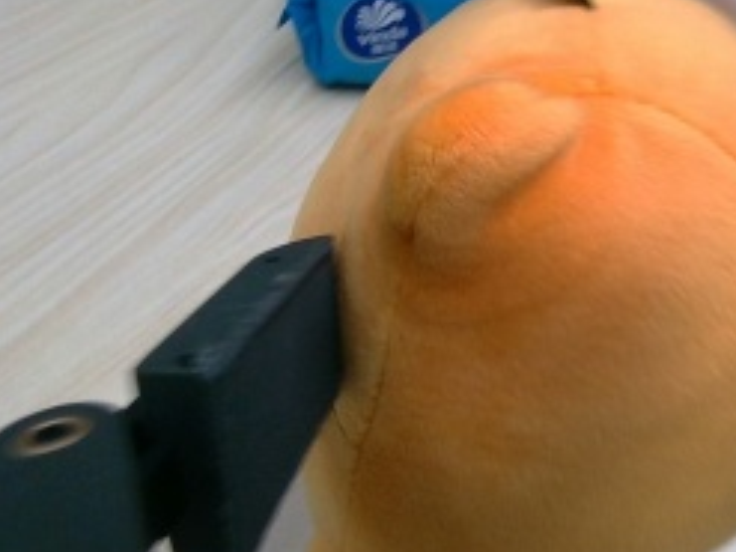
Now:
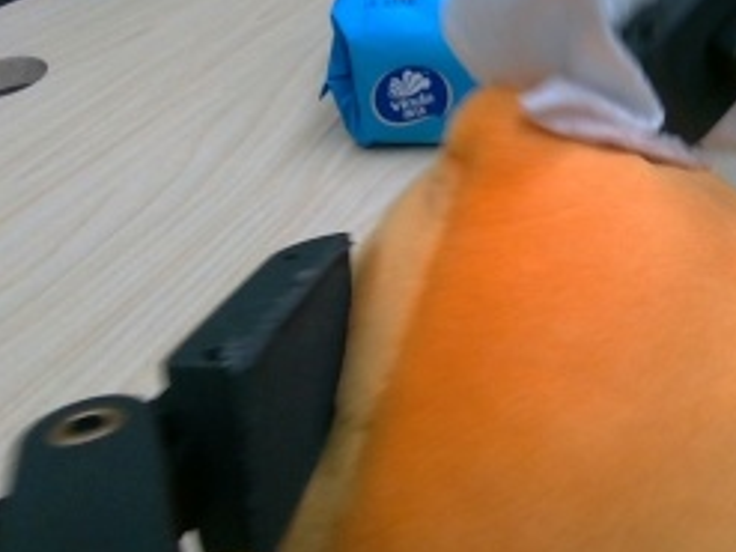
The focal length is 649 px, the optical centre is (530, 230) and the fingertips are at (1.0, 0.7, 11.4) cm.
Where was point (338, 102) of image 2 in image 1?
[298, 33]
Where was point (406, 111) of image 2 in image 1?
[375, 47]
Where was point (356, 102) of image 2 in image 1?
[319, 34]
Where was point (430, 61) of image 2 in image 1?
out of view
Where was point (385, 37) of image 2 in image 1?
out of view
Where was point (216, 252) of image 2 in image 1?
[151, 187]
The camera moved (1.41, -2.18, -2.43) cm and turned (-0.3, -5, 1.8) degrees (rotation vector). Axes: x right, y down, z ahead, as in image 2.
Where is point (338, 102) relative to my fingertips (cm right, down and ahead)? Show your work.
Match in image 1: (298, 33)
Lens distortion: small
Corrected for the turn = (298, 33) rotated by (0.3, 5, -1.8) degrees = (354, 41)
Disparity in y = 41 − 102 = -61 px
Pixels from centre = 41 − 230 = -189 px
Depth = (focal length × move down − pixels from centre × move ahead) ÷ disparity = (649 × (-2.18) − (-189) × (-2.43)) ÷ (-61) = (-1414.82 − 459.27) ÷ (-61) = -1874.09 ÷ (-61) = 30.7 cm
Right of the camera = (x − centre x) × depth ÷ focal length = (338 − 530) × 30.7 ÷ 649 = -9.1 cm
Down from the camera = (y − centre y) × depth ÷ focal length = (102 − 230) × 30.7 ÷ 649 = -6.1 cm
From the fingertips = (right, down, depth) − fingertips = (-9.1, -6.1, 30.7) − (1.0, 0.7, 11.4) = (-10.1, -6.8, 19.3) cm
Between the fingers? no
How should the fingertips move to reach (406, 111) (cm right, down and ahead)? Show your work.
Match in image 1: (375, 47)
Lens distortion: small
Corrected for the turn = (375, 47) rotated by (0.3, 5, -1.8) degrees = (428, 50)
Disparity in y = 50 − 111 = -61 px
Pixels from centre = 50 − 230 = -180 px
Depth = (focal length × move down − pixels from centre × move ahead) ÷ disparity = (649 × (-2.18) − (-180) × (-2.43)) ÷ (-61) = (-1414.82 − 437.4) ÷ (-61) = -1852.22 ÷ (-61) = 30.4 cm
Right of the camera = (x − centre x) × depth ÷ focal length = (406 − 530) × 30.4 ÷ 649 = -5.8 cm
Down from the camera = (y − centre y) × depth ÷ focal length = (111 − 230) × 30.4 ÷ 649 = -5.6 cm
From the fingertips = (right, down, depth) − fingertips = (-5.8, -5.6, 30.4) − (1.0, 0.7, 11.4) = (-6.8, -6.3, 19.0) cm
Between the fingers? no
